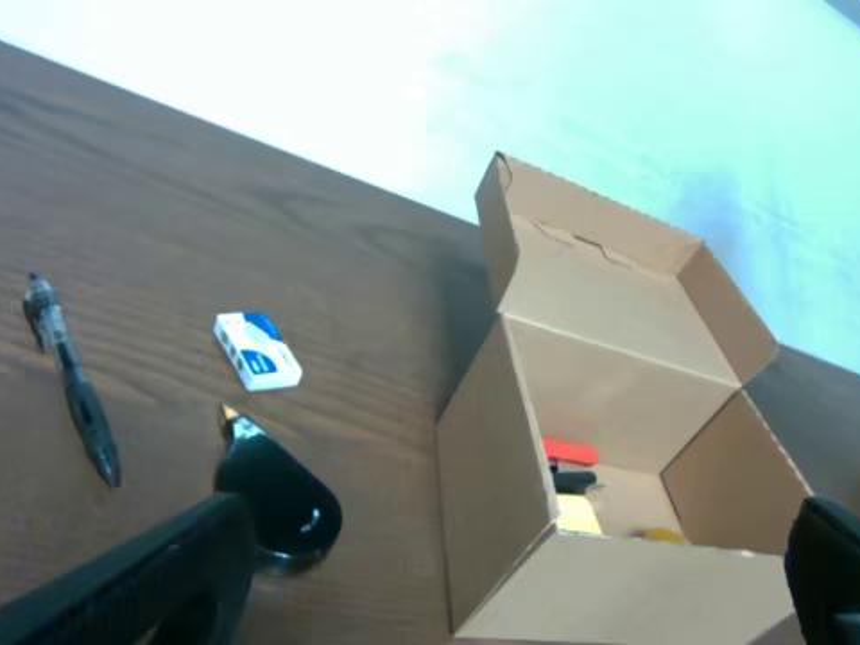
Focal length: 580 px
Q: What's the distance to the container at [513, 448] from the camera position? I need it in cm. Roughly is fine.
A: Close to 27 cm.
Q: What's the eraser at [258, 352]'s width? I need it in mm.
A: About 32 mm.
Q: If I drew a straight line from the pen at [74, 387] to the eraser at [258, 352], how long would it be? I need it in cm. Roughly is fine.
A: Just about 9 cm.
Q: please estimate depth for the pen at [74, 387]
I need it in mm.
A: I'd estimate 271 mm.
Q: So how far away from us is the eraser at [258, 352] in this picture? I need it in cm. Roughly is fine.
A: I'd estimate 33 cm.
